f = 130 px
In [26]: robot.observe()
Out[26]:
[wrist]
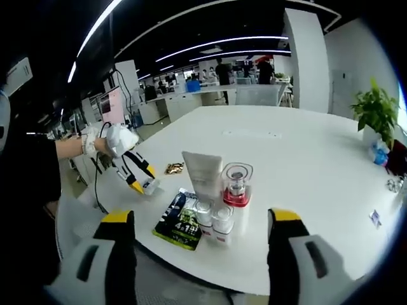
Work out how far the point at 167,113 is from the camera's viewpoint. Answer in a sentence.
The depth at the point at 167,113 is 375.5 cm.
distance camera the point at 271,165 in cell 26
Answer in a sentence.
The range from the camera to the point at 271,165 in cell 26 is 38.7 cm.
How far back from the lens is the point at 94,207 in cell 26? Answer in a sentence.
The photo places the point at 94,207 in cell 26 at a depth of 34.4 cm.
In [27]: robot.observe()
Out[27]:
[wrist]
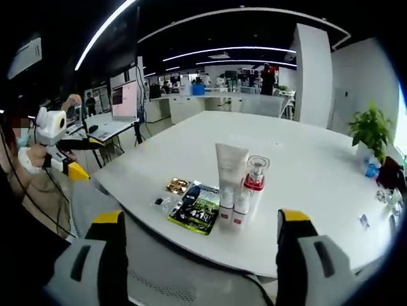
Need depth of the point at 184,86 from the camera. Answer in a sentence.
The distance from the camera to the point at 184,86 is 286.1 cm.
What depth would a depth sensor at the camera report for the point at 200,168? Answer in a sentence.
The point at 200,168 sits 48.1 cm from the camera.
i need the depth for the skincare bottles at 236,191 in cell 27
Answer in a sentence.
Seen from the camera, the skincare bottles at 236,191 in cell 27 lies at a depth of 22.0 cm.
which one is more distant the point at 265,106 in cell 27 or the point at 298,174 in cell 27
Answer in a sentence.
Comparing the point at 265,106 in cell 27 with the point at 298,174 in cell 27, the object at greater depth is the point at 265,106 in cell 27.
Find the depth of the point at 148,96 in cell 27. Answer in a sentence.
Seen from the camera, the point at 148,96 in cell 27 lies at a depth of 337.5 cm.
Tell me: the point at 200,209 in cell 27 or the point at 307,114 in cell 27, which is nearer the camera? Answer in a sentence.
Of the point at 200,209 in cell 27 and the point at 307,114 in cell 27, the one in front from the camera's view is the point at 200,209 in cell 27.
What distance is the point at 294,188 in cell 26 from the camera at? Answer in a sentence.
The distance between the lens and the point at 294,188 in cell 26 is 28.9 cm.
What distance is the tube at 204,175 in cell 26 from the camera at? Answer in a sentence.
In camera coordinates, the tube at 204,175 in cell 26 has a depth of 18.0 cm.
